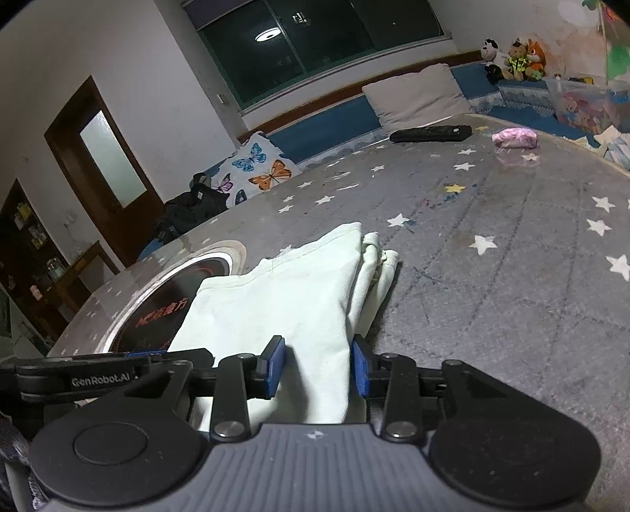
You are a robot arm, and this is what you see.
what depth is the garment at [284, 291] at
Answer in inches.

7.1 inches

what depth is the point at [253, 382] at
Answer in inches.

3.6 inches

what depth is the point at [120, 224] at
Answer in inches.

97.6 inches

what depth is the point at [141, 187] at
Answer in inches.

91.1 inches

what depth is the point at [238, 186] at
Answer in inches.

64.2 inches

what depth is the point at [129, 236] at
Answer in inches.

100.7 inches

